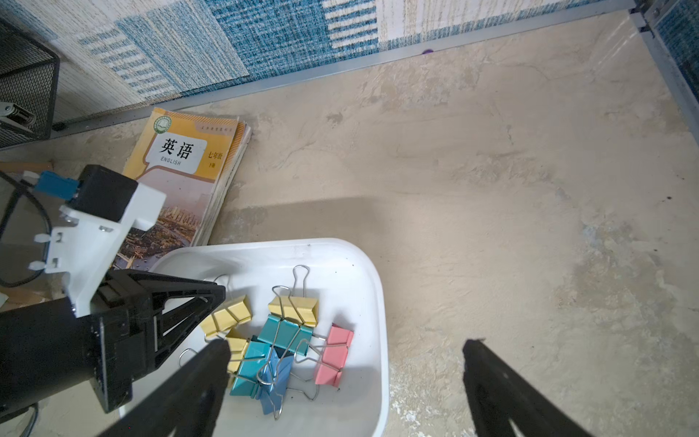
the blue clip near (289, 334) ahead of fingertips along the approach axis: 12 cm
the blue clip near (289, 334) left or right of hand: left
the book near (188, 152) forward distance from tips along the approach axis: 29 cm
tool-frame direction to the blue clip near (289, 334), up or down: down
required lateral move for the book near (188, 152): left
